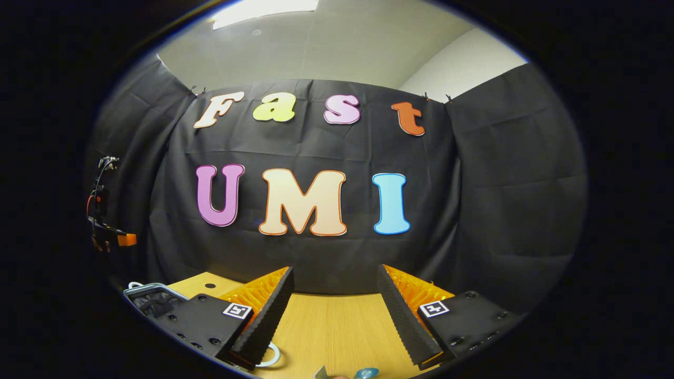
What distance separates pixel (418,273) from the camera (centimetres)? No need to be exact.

74

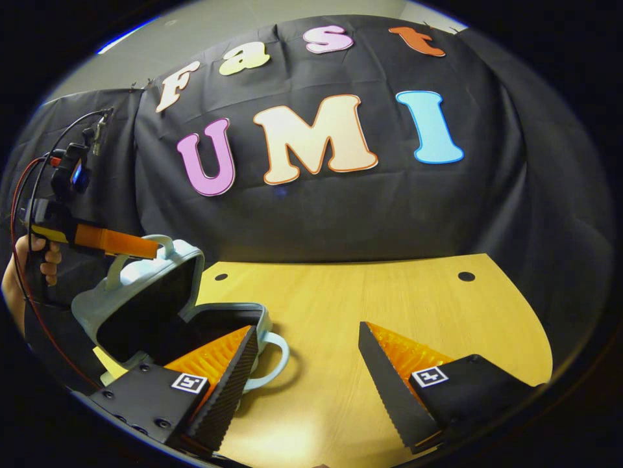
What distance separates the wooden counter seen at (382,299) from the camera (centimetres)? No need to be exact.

50

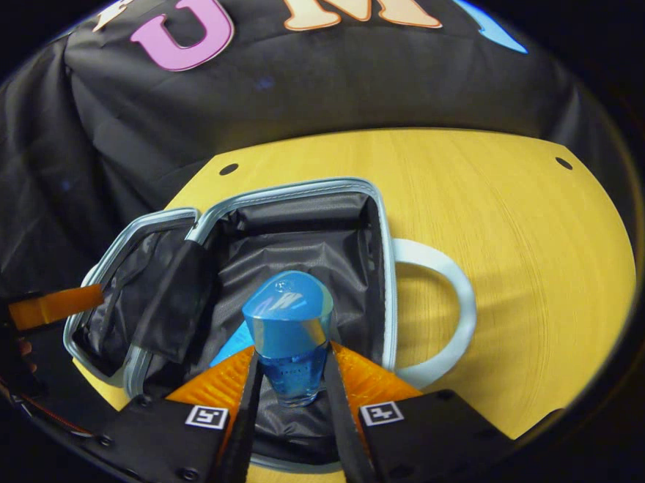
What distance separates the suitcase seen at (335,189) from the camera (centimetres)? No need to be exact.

28

